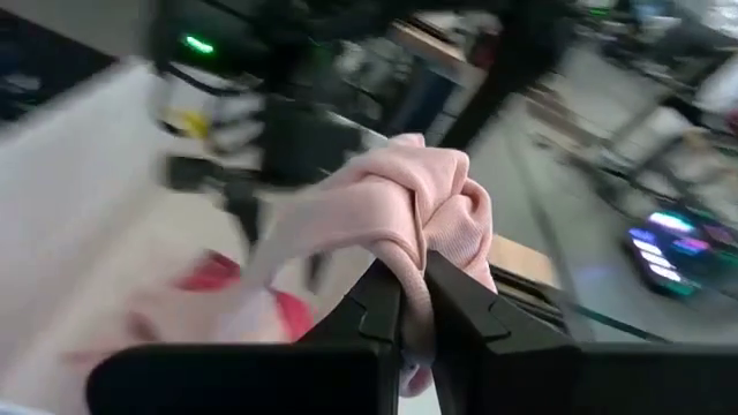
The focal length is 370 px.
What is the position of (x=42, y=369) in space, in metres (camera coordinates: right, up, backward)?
(-0.295, -0.148, -0.336)

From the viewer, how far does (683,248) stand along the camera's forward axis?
258.0 centimetres

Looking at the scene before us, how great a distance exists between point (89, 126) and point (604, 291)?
2.79 m

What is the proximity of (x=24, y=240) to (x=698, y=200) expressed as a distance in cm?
368.8

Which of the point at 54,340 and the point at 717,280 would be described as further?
the point at 717,280

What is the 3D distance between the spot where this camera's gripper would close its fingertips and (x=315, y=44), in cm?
19.9

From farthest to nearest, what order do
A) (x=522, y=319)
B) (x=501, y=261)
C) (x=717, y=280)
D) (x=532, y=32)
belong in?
(x=717, y=280), (x=501, y=261), (x=532, y=32), (x=522, y=319)

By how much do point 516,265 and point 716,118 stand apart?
3561 mm

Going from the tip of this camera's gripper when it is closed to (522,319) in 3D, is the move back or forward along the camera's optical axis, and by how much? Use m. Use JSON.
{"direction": "back", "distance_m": 0.043}

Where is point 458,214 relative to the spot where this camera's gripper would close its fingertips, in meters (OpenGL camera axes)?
(0.016, 0.016, 0.000)

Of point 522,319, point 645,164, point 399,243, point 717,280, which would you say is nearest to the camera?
point 522,319

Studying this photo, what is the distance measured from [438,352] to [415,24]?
1789 millimetres

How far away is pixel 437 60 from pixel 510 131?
2.14 m

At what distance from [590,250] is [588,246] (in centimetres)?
4.6

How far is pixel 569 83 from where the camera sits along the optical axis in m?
4.39

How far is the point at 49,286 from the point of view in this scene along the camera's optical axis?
33.5 centimetres

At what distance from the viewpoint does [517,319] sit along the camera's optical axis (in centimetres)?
6.6

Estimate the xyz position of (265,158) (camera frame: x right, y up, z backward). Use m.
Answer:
(-0.068, 0.032, -0.251)

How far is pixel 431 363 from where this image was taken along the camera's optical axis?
0.276 ft

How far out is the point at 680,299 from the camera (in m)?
2.71

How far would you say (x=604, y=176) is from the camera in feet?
11.45

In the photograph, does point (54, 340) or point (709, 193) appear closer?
point (54, 340)

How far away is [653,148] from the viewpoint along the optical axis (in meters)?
3.25

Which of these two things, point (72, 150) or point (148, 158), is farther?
point (148, 158)

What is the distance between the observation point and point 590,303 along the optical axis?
2.23 metres

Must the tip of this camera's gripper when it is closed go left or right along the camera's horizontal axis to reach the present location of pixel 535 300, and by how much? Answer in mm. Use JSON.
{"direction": "right", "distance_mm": 304}

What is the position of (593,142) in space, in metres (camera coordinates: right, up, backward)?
(2.313, 0.651, -3.812)
